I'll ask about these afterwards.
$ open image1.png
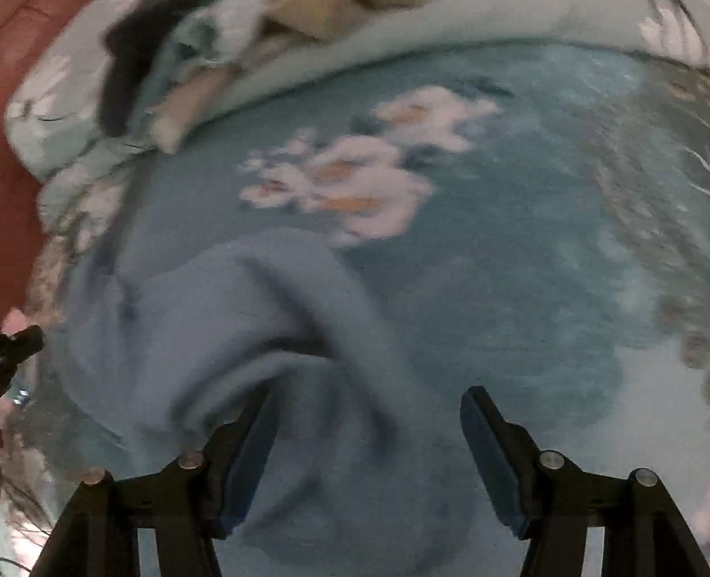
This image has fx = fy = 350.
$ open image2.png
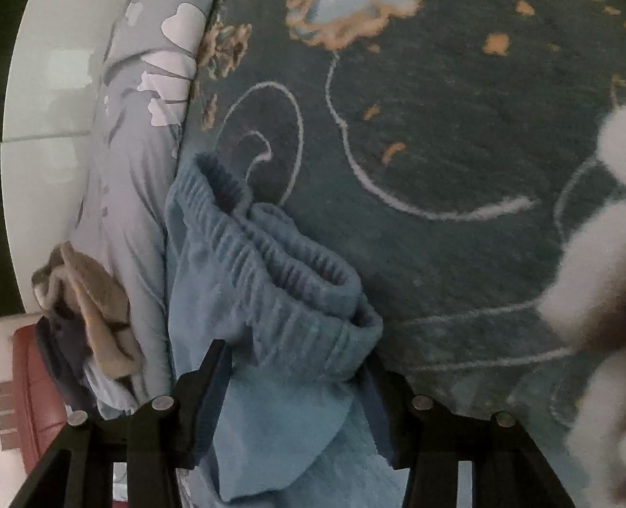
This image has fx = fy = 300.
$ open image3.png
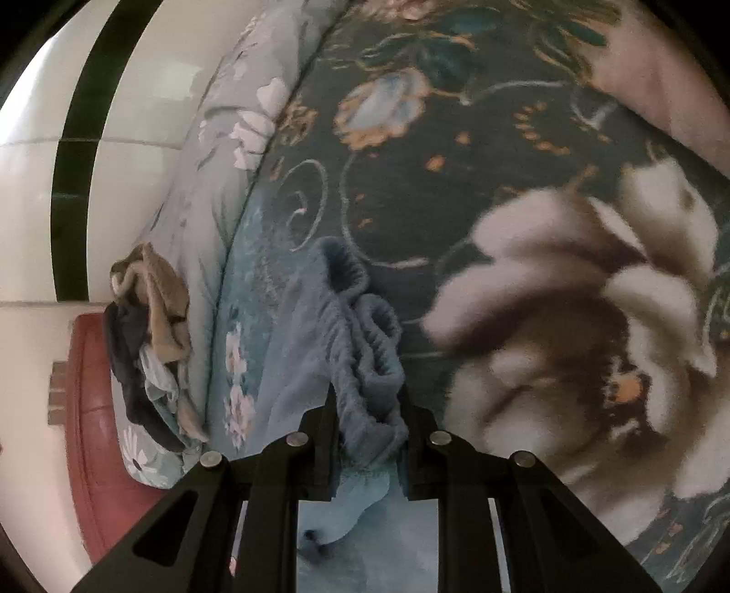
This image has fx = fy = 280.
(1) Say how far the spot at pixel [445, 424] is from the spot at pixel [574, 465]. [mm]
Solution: 63
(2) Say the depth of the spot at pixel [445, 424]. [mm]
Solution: 118
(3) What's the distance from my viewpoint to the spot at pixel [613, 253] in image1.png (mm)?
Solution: 156
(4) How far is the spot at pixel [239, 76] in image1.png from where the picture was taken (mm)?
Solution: 307
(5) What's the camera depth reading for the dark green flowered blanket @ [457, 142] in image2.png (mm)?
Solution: 78
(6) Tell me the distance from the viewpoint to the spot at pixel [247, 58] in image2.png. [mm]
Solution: 149
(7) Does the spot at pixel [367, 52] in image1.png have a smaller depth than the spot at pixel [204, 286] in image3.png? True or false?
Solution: true
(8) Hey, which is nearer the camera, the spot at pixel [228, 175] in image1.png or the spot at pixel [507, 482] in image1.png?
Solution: spot at pixel [507, 482] in image1.png
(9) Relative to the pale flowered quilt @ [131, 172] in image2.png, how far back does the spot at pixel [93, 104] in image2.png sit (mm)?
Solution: 728
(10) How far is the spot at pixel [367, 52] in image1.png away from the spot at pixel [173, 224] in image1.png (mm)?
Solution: 260
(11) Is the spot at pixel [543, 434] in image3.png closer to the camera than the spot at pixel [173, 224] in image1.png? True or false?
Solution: true
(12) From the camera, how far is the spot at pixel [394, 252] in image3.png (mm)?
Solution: 141
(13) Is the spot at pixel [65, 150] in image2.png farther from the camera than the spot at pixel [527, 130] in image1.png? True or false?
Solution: true
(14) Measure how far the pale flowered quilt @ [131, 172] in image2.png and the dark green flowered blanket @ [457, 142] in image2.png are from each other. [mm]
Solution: 287
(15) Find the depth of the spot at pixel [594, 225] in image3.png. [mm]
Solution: 71
